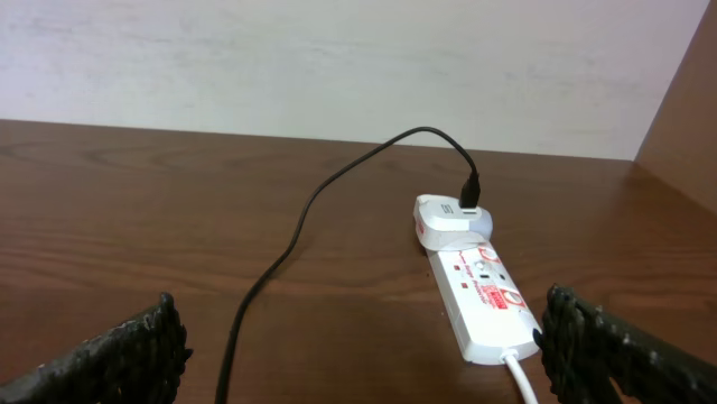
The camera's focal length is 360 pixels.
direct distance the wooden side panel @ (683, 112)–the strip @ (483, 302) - 0.537 metres
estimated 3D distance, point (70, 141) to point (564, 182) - 0.748 metres
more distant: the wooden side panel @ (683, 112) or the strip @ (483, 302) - the wooden side panel
